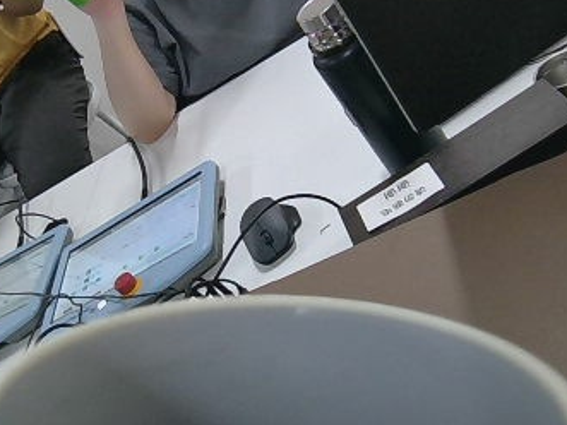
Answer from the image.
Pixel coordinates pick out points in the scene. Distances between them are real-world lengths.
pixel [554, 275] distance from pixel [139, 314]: 0.466 meters
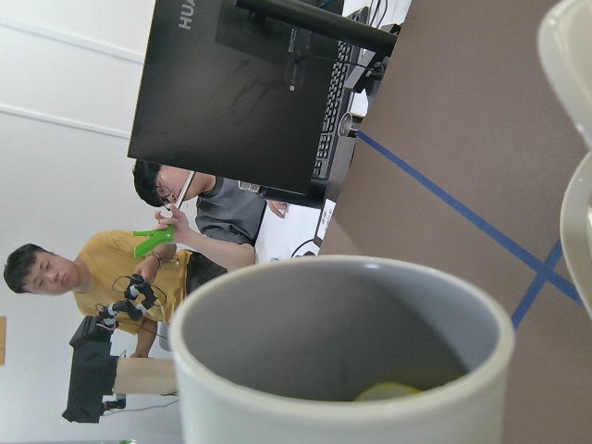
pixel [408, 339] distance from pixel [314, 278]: 0.038 meters
